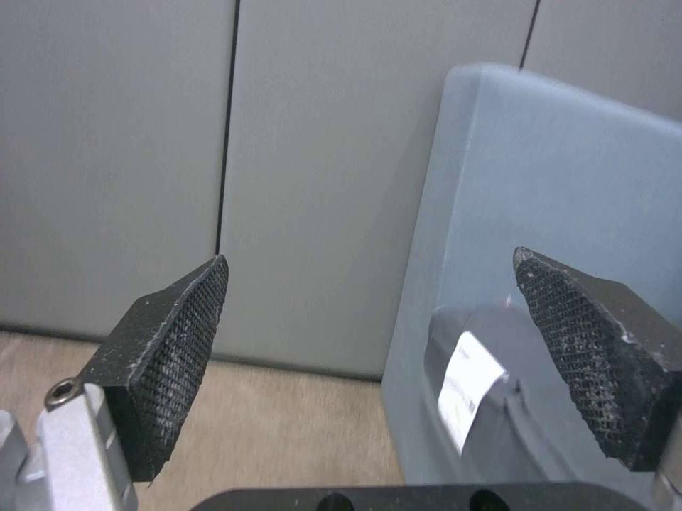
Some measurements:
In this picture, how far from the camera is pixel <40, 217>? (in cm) The depth is 66.5 centimetres.
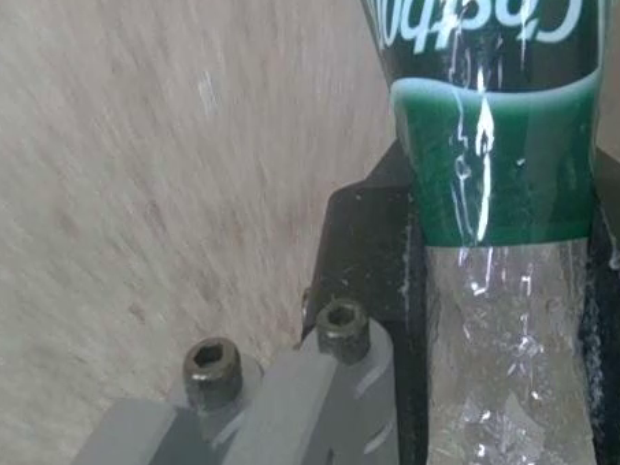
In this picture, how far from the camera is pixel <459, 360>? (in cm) The depth is 10.9 centimetres.
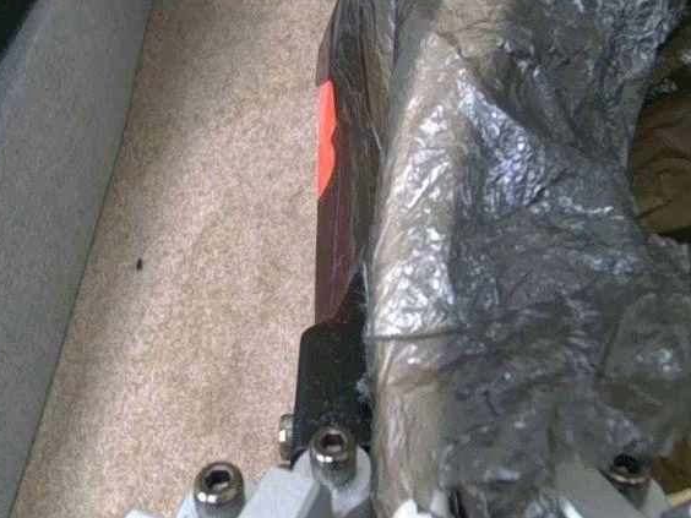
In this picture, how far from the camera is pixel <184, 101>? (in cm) The depth is 79.5 centimetres.
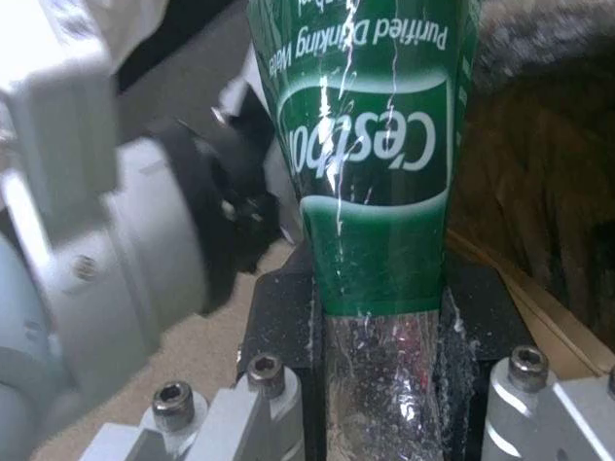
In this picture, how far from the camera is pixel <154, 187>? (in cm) The depth is 20.5 centimetres.
